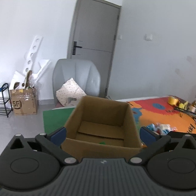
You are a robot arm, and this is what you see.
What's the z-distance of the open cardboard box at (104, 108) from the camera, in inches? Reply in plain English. Depth: 14.7 inches.
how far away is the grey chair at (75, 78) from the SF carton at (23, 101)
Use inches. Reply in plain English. Just about 37.4 inches.
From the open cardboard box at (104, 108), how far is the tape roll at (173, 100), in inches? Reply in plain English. My estimate is 23.8 inches.
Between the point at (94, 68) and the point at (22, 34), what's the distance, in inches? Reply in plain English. They're about 52.9 inches apart.
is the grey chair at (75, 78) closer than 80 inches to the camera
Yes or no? Yes.
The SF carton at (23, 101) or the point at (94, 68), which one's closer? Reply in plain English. The point at (94, 68).
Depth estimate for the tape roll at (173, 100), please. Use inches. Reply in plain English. Roughly 26.9 inches.
